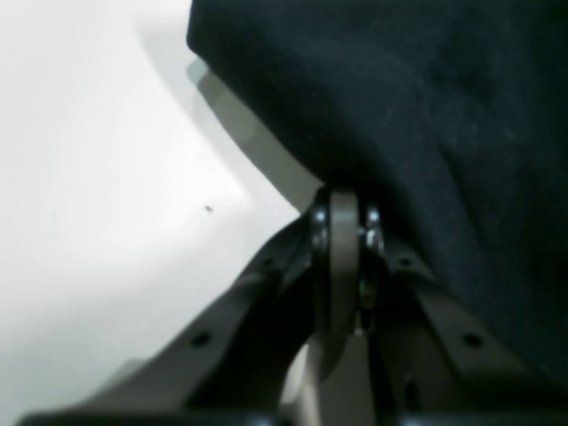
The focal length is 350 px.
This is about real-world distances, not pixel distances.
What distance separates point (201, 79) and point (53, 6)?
0.052 meters

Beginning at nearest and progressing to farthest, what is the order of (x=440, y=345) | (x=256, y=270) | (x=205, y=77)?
1. (x=440, y=345)
2. (x=256, y=270)
3. (x=205, y=77)

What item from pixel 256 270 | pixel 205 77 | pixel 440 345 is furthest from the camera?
pixel 205 77

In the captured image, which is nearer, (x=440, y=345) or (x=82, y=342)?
(x=440, y=345)

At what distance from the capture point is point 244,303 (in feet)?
0.244

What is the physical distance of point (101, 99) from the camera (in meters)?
0.119

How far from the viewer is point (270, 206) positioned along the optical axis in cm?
11.6

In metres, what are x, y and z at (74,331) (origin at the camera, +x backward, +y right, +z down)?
(-0.109, -0.059, 0.034)

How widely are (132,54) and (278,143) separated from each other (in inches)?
2.17

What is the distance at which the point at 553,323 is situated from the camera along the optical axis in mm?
116

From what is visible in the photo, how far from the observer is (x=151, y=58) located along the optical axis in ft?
0.401

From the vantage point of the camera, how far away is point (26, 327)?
109mm

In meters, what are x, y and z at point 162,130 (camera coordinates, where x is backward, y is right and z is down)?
(-0.118, -0.038, -0.026)

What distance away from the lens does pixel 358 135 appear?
0.100 metres

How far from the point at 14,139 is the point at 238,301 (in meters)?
0.092

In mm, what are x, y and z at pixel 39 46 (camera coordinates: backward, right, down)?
(-122, -76, -53)

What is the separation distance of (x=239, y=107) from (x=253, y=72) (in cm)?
1.8

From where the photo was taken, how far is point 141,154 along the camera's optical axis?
11.7cm

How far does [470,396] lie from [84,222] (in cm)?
11.1

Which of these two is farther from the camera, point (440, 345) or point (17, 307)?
point (17, 307)

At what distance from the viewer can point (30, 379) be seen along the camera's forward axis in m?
0.107

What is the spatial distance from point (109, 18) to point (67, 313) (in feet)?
0.310

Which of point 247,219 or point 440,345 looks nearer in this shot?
point 440,345
